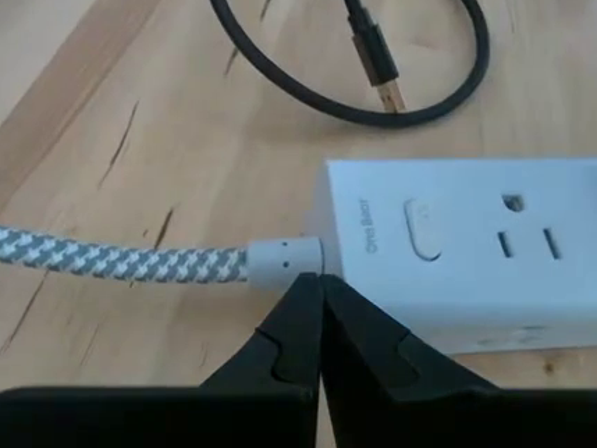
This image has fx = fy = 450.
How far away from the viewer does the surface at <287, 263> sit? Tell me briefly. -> Roughly 0.121 m.
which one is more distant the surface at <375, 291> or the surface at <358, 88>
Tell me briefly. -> The surface at <358, 88> lies farther out.
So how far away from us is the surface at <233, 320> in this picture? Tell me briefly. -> About 0.137 m from the camera.
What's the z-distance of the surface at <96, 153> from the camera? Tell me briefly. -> Looks like 0.161 m.
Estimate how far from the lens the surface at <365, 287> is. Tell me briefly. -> Maybe 0.106 m.
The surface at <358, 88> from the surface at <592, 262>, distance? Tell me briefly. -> Estimated: 0.112 m.
